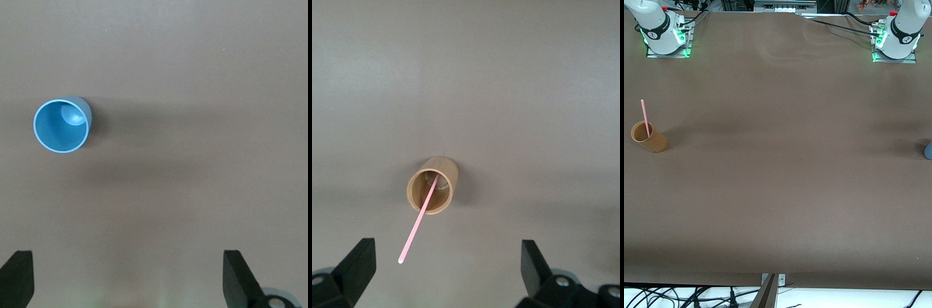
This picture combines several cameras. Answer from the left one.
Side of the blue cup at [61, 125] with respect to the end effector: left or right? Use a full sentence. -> Relative to my fingers, the blue cup at [61, 125] is on my left.
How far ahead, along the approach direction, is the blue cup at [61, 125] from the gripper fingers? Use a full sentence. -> The approach depth from the fingertips to the blue cup at [61, 125] is about 381 millimeters.
